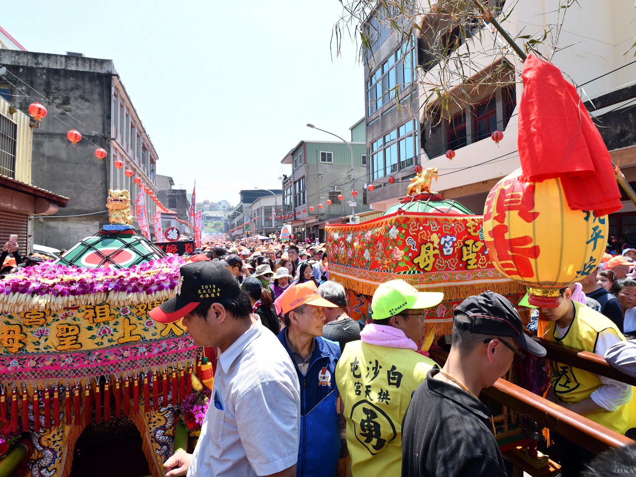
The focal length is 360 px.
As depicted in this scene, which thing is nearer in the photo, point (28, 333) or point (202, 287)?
point (202, 287)

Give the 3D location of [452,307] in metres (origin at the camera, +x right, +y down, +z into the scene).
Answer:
(1.37, 0.70, 3.65)

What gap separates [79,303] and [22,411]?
882mm

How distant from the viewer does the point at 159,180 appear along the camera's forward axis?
6109cm

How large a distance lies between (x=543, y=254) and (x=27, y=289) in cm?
353

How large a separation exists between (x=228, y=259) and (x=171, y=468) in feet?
15.6

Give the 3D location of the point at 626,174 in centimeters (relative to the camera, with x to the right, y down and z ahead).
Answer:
(942, -194, 1082)

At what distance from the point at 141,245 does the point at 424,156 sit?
15.2 metres

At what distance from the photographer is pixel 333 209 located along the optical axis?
37687mm

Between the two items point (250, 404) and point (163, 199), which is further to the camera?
point (163, 199)

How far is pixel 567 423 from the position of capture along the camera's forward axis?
1814mm

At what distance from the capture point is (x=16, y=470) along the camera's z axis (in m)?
2.78

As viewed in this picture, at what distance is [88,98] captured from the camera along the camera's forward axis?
62.7ft

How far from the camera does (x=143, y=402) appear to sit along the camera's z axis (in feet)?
10.1

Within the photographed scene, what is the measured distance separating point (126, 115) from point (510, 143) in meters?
23.6

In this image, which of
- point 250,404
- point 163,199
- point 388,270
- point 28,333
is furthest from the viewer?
point 163,199

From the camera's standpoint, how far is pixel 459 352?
5.33ft

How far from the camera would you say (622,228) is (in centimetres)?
1114

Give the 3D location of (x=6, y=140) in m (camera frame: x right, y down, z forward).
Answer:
(-9.67, -3.04, 11.57)

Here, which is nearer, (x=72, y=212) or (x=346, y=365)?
(x=346, y=365)

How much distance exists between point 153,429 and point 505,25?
14082 mm

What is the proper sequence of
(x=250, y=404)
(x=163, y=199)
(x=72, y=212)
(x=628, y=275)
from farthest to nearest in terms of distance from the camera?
(x=163, y=199) > (x=72, y=212) > (x=628, y=275) > (x=250, y=404)

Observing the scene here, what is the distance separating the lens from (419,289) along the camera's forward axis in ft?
11.6
